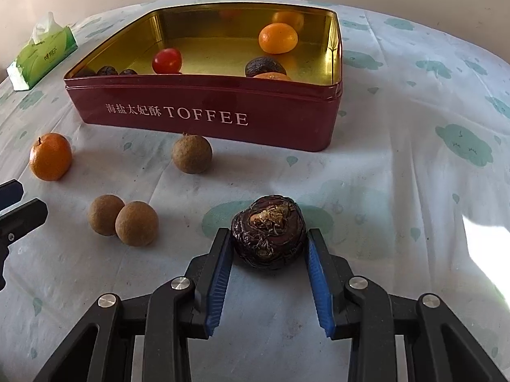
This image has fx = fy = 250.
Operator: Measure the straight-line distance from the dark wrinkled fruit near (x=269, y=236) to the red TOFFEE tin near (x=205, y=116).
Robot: 3.7 in
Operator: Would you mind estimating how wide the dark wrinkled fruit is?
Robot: 1.3 in
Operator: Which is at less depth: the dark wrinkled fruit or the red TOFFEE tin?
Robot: the dark wrinkled fruit
